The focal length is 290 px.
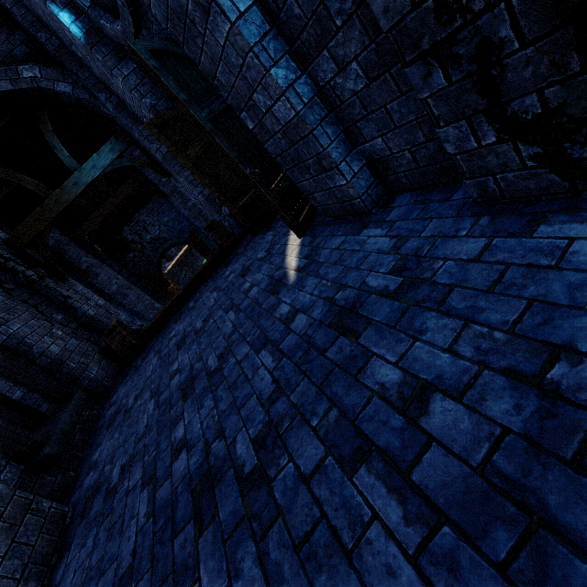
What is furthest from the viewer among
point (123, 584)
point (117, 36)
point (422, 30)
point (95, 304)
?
point (95, 304)

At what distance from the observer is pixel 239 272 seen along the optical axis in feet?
16.5

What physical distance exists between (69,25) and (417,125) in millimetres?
5933

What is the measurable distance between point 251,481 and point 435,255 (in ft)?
5.92

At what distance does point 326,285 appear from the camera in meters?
2.66

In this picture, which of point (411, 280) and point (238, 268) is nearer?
point (411, 280)

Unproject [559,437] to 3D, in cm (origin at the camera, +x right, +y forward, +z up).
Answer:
(86, 95, -47)

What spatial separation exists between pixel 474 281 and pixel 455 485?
100cm

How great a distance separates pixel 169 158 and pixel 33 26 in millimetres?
3615

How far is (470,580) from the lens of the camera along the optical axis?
876 mm

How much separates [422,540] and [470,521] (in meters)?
0.18

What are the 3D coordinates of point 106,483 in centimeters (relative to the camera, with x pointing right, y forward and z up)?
(-196, 309, -200)

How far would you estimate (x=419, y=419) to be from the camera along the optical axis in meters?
1.29

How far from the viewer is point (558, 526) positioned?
0.83 meters

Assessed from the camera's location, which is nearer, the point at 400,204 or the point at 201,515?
the point at 201,515

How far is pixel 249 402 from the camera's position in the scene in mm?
2275

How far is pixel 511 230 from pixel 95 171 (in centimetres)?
1005

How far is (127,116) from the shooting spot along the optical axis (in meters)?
7.50

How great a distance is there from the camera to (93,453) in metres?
4.04

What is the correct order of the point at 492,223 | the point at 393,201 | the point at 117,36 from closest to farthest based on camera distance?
the point at 492,223, the point at 393,201, the point at 117,36

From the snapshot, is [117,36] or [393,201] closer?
[393,201]

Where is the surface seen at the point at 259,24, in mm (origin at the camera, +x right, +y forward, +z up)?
(-263, 2244, 2058)

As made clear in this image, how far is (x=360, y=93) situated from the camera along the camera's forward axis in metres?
2.23
